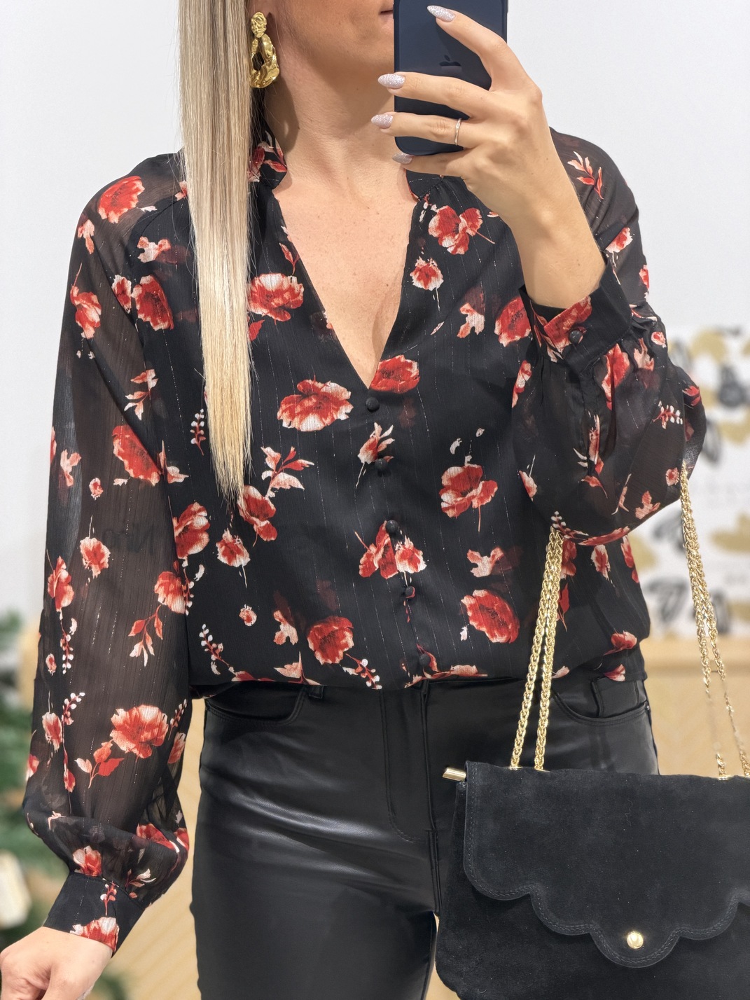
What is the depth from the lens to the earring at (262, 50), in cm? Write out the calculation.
Edge pixels: (261, 12), (261, 88)
Real size parallel to the image plane ≈ 5.6 cm
Size in pixels = 88 − 12 = 76 px
Focal length ≈ 2890 px
Distance from the camera = focal length × real size ÷ size in pixels = 2890 × 5.6 ÷ 76 = 212.9 cm
